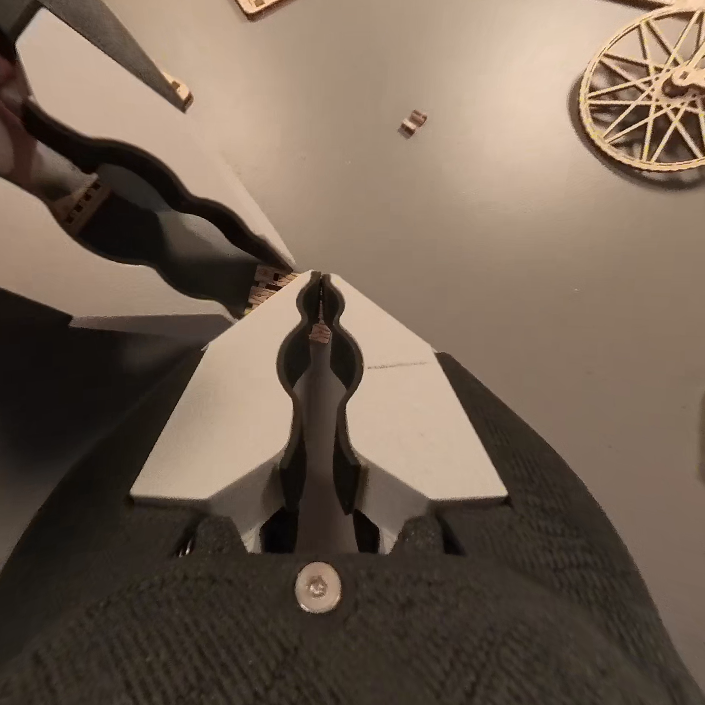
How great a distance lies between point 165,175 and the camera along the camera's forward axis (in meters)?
0.113

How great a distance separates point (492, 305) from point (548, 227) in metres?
0.041

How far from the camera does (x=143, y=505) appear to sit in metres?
0.065

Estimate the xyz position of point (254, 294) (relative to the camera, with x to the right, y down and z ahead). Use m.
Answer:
(-0.040, -0.024, 0.155)

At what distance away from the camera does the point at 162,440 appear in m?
0.074

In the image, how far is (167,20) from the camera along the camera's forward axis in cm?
16.6

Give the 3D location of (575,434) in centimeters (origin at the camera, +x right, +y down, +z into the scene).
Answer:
(8.1, 2.8, 15.7)

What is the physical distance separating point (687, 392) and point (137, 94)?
21.3cm

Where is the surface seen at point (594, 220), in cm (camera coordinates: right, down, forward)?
(9.8, -5.5, 16.5)

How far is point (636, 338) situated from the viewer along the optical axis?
161mm

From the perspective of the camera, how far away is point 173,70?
0.164m

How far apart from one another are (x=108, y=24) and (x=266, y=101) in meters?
0.078

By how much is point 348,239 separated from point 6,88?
118mm

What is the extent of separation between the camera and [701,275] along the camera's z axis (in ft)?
0.540

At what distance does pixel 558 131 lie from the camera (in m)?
0.168

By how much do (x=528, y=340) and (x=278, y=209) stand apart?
11.4cm

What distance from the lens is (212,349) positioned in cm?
9.5
